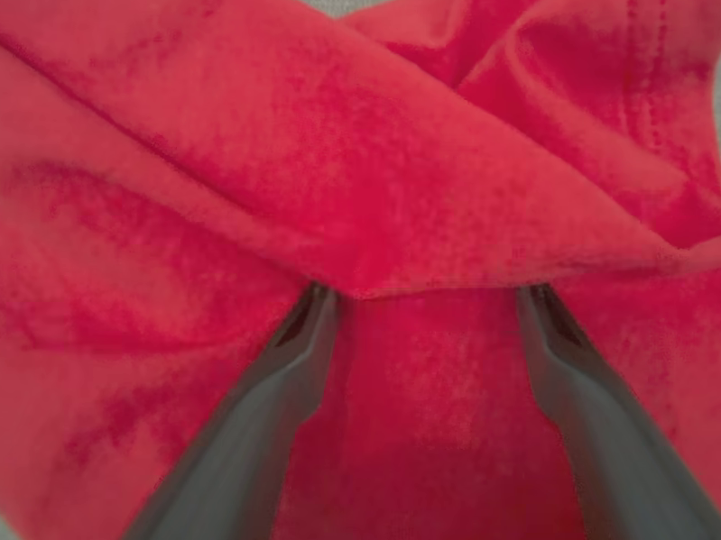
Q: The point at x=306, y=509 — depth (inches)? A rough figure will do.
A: 4 in.
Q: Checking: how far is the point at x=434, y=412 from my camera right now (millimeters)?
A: 104 mm.
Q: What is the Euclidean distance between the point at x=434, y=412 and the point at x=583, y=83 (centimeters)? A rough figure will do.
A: 8 cm.
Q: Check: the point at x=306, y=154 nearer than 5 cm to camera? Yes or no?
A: No.
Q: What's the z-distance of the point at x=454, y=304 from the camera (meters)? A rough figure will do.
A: 0.10 m.
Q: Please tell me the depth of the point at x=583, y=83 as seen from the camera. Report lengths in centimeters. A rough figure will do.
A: 9 cm.
